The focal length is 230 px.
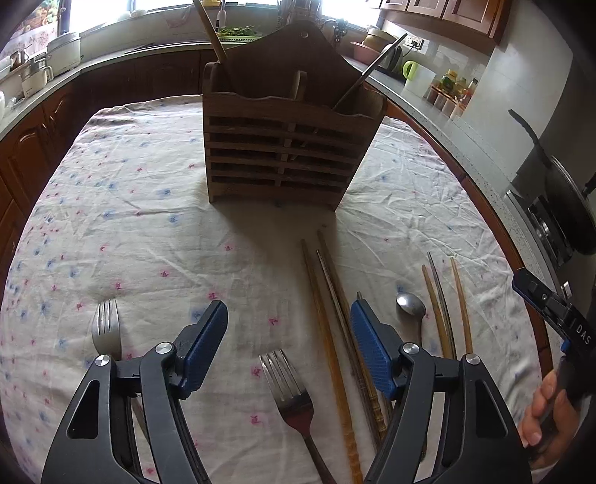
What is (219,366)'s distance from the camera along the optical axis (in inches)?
5.62

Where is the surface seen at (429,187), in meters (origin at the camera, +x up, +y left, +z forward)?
(0.104, -0.258, 0.349)

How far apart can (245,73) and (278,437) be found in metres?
0.298

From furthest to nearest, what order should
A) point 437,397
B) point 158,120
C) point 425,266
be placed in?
point 158,120, point 425,266, point 437,397

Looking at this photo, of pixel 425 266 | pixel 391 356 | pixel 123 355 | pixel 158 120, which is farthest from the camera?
pixel 158 120

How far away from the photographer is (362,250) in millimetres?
231

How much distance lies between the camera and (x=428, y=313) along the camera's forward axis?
0.202m

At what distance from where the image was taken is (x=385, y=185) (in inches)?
12.29

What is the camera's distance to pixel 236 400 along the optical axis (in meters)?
0.131

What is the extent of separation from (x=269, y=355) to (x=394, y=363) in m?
0.109

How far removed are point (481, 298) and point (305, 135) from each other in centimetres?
30.7

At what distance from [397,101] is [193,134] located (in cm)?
67.6

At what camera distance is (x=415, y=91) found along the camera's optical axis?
2.577 ft

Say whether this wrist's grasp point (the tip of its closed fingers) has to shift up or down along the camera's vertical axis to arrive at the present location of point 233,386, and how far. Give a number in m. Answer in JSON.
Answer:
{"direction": "down", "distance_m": 0.065}

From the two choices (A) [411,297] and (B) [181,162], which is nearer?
(A) [411,297]

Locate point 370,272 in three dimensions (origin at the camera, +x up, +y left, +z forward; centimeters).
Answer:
(-2.8, -8.3, 21.7)

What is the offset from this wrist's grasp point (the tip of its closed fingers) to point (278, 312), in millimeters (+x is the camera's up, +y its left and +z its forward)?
(-19, 6, 45)

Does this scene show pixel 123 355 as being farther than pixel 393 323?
No

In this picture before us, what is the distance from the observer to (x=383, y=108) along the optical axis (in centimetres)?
15.5

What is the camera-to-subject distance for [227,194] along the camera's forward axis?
0.224 metres

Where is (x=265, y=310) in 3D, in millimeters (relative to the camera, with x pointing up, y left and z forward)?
(-52, 17, 175)

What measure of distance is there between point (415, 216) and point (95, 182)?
0.434 metres

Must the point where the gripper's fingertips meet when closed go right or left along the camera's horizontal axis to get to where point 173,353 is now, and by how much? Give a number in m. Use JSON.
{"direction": "left", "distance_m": 0.040}

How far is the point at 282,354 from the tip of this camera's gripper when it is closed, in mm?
54

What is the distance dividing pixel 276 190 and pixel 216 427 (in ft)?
0.706

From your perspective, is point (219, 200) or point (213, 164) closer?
point (213, 164)

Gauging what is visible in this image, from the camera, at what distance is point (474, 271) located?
0.252 metres
